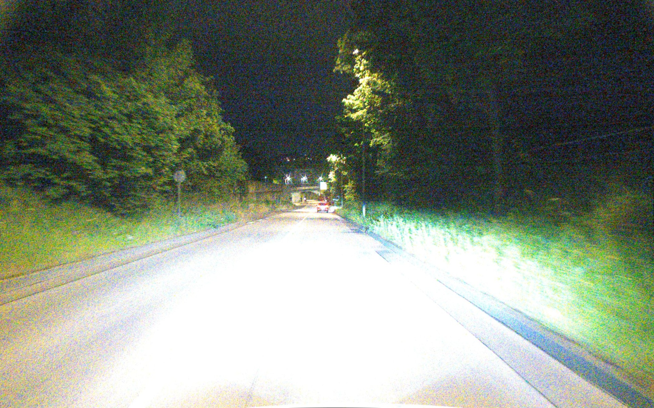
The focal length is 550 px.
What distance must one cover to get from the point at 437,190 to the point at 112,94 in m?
12.4

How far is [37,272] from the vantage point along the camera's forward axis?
10.2 m

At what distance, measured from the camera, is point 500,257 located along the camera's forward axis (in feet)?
33.1

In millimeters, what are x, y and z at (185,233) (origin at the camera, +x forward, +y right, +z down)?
(21795, -5803, 1219)

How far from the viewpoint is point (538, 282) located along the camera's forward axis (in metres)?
7.86

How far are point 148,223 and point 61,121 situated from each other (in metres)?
5.37

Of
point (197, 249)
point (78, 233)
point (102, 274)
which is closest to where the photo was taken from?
point (102, 274)

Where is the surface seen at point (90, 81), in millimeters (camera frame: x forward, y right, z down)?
(17282, -7614, -3570)

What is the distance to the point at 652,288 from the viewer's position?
241 inches

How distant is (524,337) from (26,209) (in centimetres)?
1305

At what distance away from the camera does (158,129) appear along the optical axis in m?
18.7

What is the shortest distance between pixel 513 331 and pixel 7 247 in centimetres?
876

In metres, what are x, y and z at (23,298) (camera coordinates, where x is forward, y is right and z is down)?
(8.60, -4.83, 1.45)

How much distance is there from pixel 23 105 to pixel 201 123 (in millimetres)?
8982

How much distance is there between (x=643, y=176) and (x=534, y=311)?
5249 mm

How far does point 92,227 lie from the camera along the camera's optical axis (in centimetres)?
1585

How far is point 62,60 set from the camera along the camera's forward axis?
16020 mm

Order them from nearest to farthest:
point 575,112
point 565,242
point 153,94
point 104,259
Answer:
point 565,242, point 104,259, point 153,94, point 575,112

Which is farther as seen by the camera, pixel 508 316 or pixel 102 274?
pixel 102 274

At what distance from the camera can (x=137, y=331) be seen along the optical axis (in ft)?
21.3

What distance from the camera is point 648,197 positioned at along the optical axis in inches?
359

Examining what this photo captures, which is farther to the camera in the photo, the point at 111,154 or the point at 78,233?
the point at 111,154

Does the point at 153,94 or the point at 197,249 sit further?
the point at 153,94
